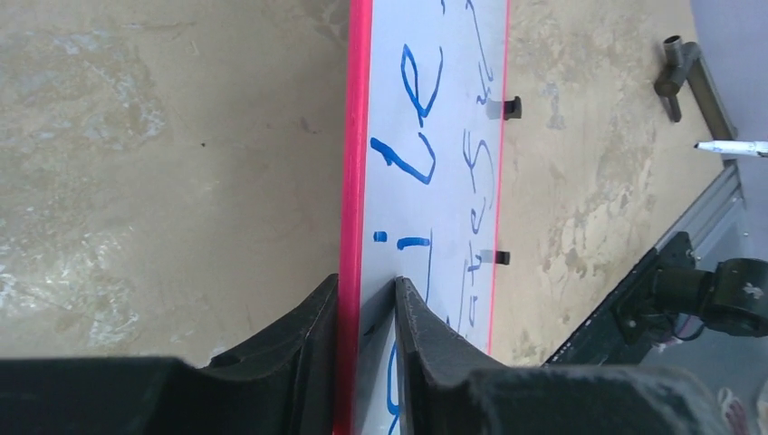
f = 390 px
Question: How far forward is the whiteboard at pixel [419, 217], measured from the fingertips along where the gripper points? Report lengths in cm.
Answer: around 2.6 cm

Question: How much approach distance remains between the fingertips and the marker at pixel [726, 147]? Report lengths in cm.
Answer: around 12.7 cm

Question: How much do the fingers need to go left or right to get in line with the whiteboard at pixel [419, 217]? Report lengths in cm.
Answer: right by 2.0 cm

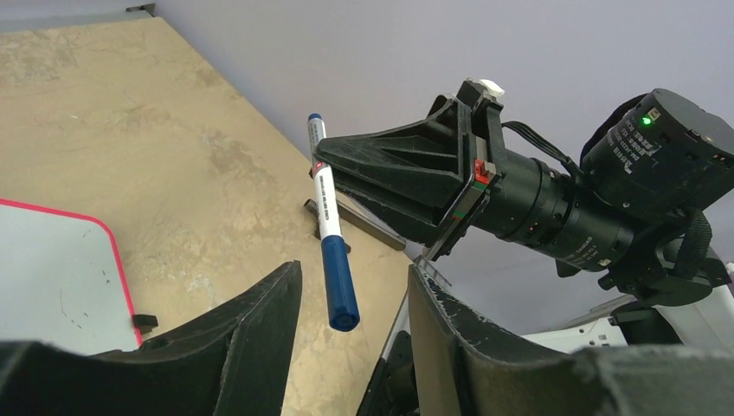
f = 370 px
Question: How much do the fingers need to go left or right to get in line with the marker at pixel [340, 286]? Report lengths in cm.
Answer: left by 0.5 cm

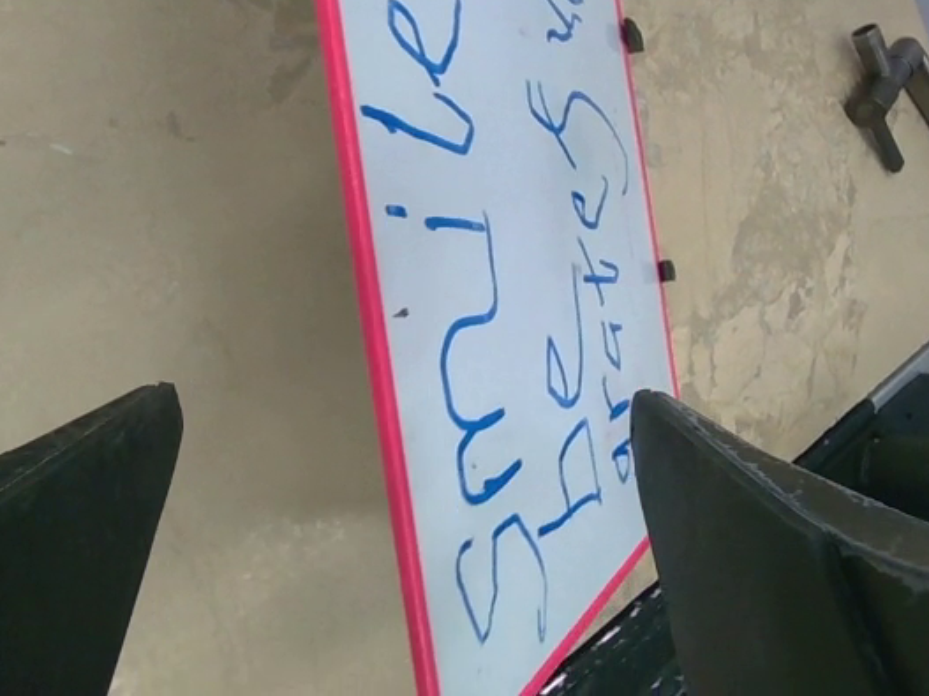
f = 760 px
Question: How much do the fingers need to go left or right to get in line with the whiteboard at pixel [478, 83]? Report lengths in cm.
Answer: right by 2.3 cm

